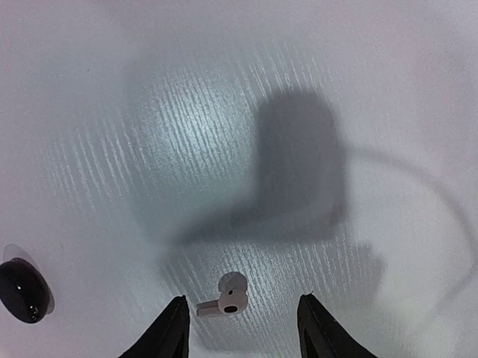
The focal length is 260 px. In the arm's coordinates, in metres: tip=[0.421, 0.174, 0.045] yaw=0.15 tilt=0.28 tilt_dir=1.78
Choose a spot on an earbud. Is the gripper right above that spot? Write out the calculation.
Earbud: at (233, 300)
Spot straight below the gripper: (243, 267)
Gap right in the image ≈ -0.005 m
Gap up in the image ≈ -0.012 m
Image right, in the arm's axes = (cos(yaw), sin(yaw)) = (cos(0.15), sin(0.15)) = (0.989, 0.149)
Image up, in the arm's axes = (-sin(yaw), cos(yaw)) = (-0.149, 0.989)
Move = gap right · image right + gap up · image up = -0.005 · (0.989, 0.149) + (-0.012) · (-0.149, 0.989) = (-0.003, -0.013) m
Goal = tip + move = (0.421, 0.174) + (-0.003, -0.013) = (0.418, 0.161) m
Distance to move = √((-0.003)² + (-0.013)²) = 0.013 m
Lined up (within 0.02 m)? 0.013 < 0.02, so yes
